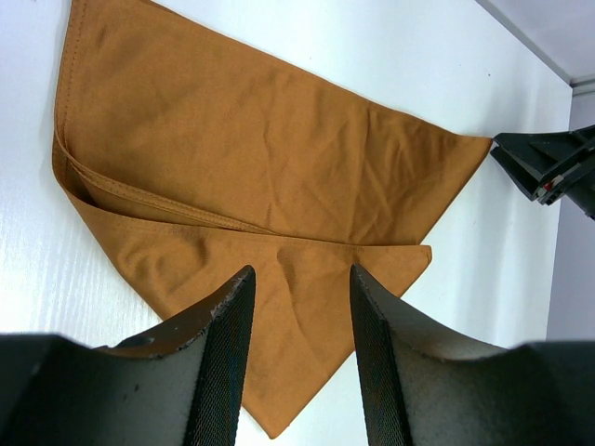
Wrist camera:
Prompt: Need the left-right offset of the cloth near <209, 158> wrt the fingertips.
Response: 66 millimeters to the left, roughly.

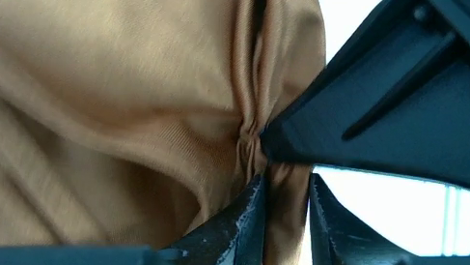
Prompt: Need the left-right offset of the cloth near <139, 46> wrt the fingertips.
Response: 51 millimeters to the left, roughly.

